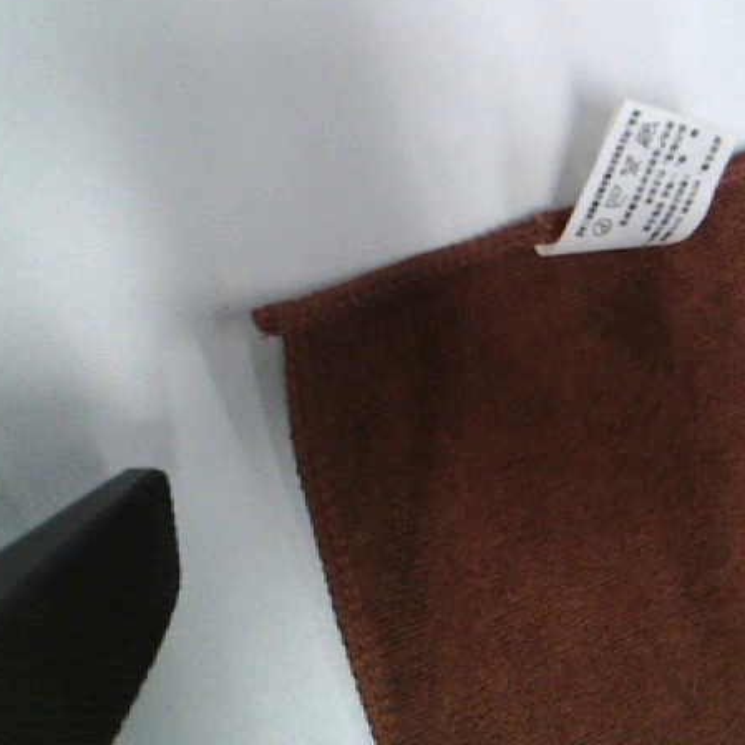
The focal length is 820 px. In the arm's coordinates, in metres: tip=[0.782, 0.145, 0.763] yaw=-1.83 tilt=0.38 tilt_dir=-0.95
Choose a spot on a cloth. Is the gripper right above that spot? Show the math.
Cloth: at (545, 447)
Where the gripper would land: (423, 460)
Gap right in the picture ≈ 0.024 m
Gap up in the picture ≈ 0.001 m
Picture right, in the arm's axes = (cos(yaw), sin(yaw)) = (cos(-1.83), sin(-1.83)) = (-0.256, -0.967)
Picture up, in the arm's axes = (-sin(yaw), cos(yaw)) = (0.967, -0.256)
Move = gap right × picture right + gap up × picture up = 0.024 × (-0.256, -0.967) + 0.001 × (0.967, -0.256) = (-0.005, -0.023) m
New position = tip + move = (0.782, 0.145) + (-0.005, -0.023) = (0.777, 0.122) m
Distance to move = √((-0.005)² + (-0.023)²) = 0.024 m
Lined up (within 0.02 m)? 0.024 ≥ 0.02, so no
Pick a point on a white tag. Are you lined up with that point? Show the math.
White tag: at (659, 165)
Where the gripper would land: (423, 460)
Gap right in the picture ≈ 0.041 m
Gap up in the picture ≈ 0.056 m
Picture right, in the arm's axes = (cos(yaw), sin(yaw)) = (cos(-1.83), sin(-1.83)) = (-0.256, -0.967)
Picture up, in the arm's axes = (-sin(yaw), cos(yaw)) = (0.967, -0.256)
Move = gap right × picture right + gap up × picture up = 0.041 × (-0.256, -0.967) + 0.056 × (0.967, -0.256) = (0.044, -0.054) m
New position = tip + move = (0.782, 0.145) + (0.044, -0.054) = (0.826, 0.091) m
Distance to move = √(0.044² + (-0.054)²) = 0.070 m
Lined up (within 0.02 m)? 0.070 ≥ 0.02, so no
